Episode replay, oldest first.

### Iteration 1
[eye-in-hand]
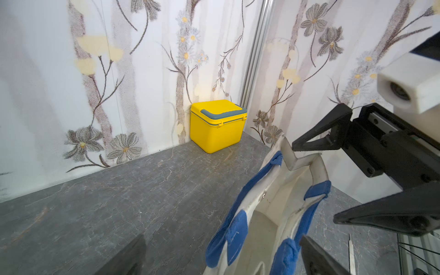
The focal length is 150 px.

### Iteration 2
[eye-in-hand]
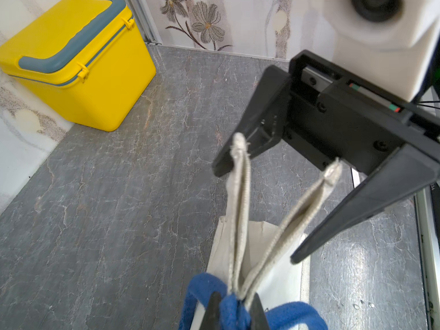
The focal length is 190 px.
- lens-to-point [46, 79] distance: 32.9 centimetres
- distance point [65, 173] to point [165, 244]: 23.7 centimetres
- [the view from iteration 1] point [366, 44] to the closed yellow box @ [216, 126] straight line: 50.5 centimetres
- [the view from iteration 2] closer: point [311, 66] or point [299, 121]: point [311, 66]
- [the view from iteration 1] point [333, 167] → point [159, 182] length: 61.1 centimetres
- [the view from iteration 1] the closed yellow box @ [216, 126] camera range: 51.8 centimetres
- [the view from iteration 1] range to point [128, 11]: 35.9 centimetres
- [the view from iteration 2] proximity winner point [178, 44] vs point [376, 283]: point [376, 283]
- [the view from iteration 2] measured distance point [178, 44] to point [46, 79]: 32.7 centimetres
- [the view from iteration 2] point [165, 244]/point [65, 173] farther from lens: point [65, 173]
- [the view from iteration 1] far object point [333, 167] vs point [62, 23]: point [333, 167]
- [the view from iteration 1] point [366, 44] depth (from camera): 45.9 centimetres
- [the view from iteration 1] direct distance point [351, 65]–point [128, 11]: 64.8 centimetres
